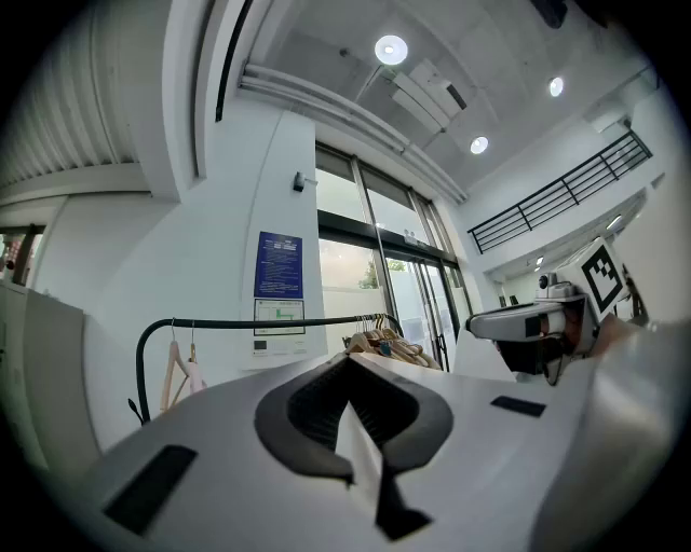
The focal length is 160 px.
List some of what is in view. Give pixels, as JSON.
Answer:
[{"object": "white cloth", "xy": [360, 440]}]

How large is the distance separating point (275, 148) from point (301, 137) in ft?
1.78

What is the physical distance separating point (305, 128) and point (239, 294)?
237.9 centimetres

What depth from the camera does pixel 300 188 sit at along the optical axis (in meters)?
1.28

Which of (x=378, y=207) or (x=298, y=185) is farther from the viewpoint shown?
(x=378, y=207)

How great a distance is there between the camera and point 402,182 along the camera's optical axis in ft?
12.01

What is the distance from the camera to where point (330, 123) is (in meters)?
2.21

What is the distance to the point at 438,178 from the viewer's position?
3.78 meters

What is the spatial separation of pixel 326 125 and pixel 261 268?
9.313 feet

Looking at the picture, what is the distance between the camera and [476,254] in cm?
416.3

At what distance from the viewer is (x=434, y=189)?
13.124 feet

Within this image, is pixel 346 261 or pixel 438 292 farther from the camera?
pixel 438 292

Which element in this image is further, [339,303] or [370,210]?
[370,210]

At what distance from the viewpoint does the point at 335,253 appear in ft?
5.86

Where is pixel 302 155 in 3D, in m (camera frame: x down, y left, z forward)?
(-1.322, 0.478, 1.537)

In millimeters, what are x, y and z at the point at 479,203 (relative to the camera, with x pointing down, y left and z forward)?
(-2298, -4265, 4100)

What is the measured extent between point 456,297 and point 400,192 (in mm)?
2744

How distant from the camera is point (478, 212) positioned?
4140mm
